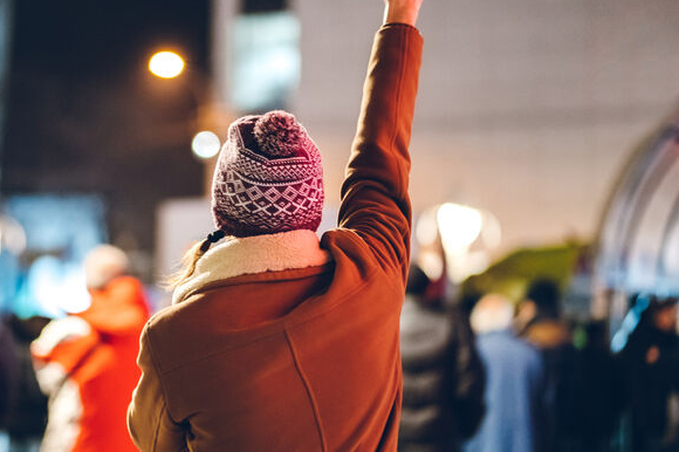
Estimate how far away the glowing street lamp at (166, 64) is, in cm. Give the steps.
Endpoints: (148, 64), (185, 64)
Actual size ≈ 35.0 cm
Apparent size = 185 - 148 = 37 px
Focal length ≈ 850 px
Distance from the camera = focal length · actual size / apparent size = 850 · 35.0 / 37 = 804.1 cm
